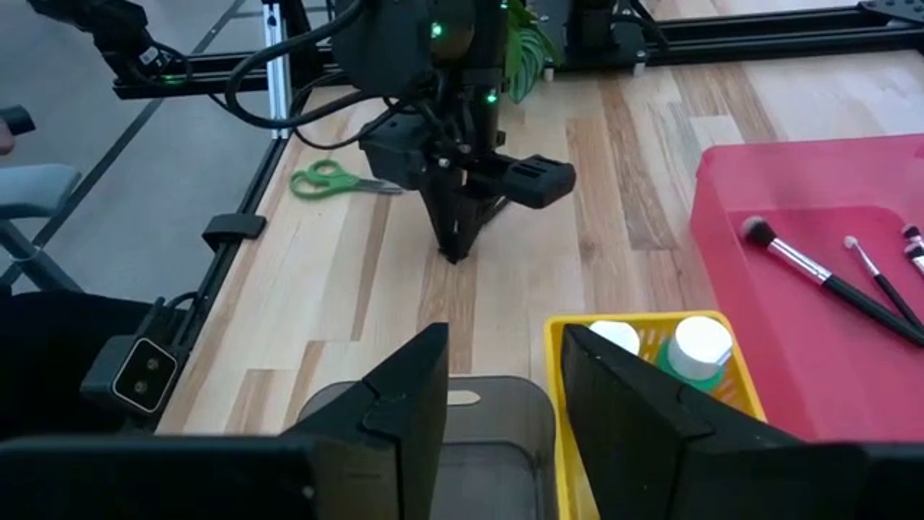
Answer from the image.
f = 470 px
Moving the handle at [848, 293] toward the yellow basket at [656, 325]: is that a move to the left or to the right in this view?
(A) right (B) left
B

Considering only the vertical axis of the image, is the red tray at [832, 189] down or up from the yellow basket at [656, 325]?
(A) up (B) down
A

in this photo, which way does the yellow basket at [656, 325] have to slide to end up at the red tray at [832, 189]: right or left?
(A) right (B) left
A

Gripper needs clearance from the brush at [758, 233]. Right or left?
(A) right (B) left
B

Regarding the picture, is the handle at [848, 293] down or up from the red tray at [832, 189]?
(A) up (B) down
B

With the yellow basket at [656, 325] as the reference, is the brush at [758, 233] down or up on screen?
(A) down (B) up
B

